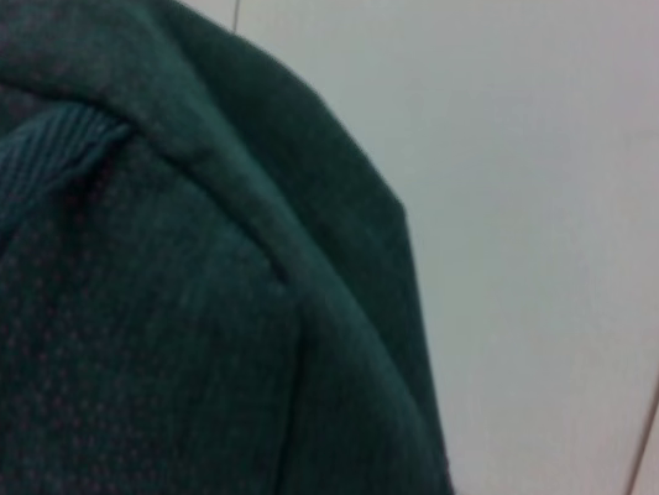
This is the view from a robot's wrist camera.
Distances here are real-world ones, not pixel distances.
Straight-line distance, the point at x=330, y=24 to the point at x=386, y=134: 8.6cm.
The distance between the lens and the point at x=553, y=459 is 38.5cm.
Measured from the camera, the point at x=470, y=129 is 40.9cm away.
